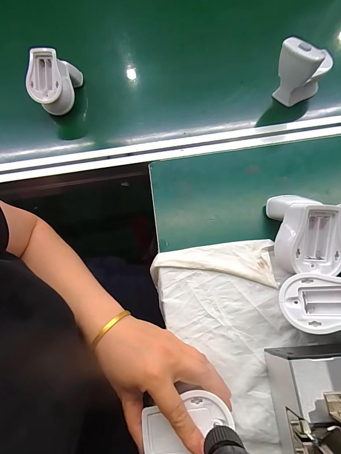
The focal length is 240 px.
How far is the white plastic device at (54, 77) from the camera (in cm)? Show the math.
Opposite edges: (54, 49), (54, 116)
Actual span: about 12.1 cm
Span in pixels = 116 - 49 = 67 px
Depth = focal length * actual span / span in pixels = 240 * 12.1 / 67 = 43.3 cm
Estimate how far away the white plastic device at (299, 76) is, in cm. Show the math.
Opposite edges: (311, 44), (285, 106)
Actual span: about 11.7 cm
Span in pixels = sqrt((311 - 285)^2 + (106 - 44)^2) = 67 px
Depth = focal length * actual span / span in pixels = 240 * 11.7 / 67 = 41.9 cm
